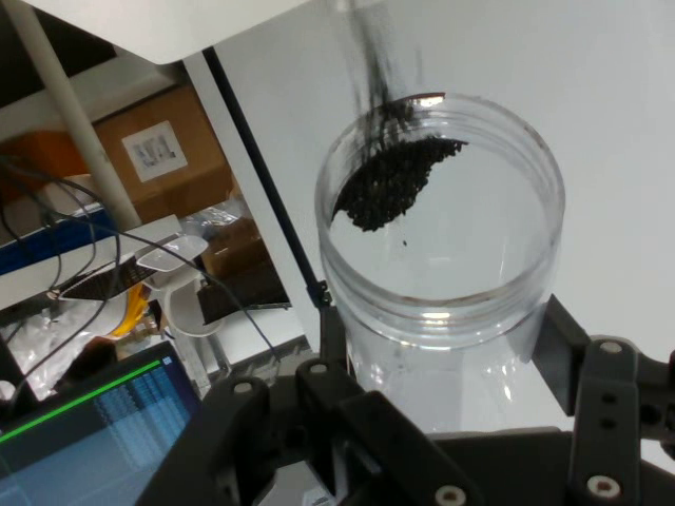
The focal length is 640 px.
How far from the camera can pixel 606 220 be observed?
3.371 feet

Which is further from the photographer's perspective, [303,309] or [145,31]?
[303,309]

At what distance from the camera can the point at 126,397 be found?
3.318 ft

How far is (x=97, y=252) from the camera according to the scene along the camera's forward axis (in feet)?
2.748

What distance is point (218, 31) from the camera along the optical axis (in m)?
0.718

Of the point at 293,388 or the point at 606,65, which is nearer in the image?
the point at 293,388

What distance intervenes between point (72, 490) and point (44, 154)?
58.6cm

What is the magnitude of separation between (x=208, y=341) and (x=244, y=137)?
4.656ft

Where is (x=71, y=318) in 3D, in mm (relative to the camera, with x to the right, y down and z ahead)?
(-780, 196, 1880)

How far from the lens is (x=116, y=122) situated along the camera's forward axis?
1.299 metres

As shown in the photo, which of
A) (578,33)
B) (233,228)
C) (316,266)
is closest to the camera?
(578,33)

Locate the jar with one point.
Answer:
(444, 284)

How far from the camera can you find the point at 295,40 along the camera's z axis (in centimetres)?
104.1

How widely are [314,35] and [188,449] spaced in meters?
0.997

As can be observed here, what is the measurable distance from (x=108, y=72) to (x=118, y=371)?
0.522 m

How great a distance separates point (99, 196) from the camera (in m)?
1.115

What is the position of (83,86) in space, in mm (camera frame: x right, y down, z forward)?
(-449, -292, 1137)

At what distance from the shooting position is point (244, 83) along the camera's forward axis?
1063 mm
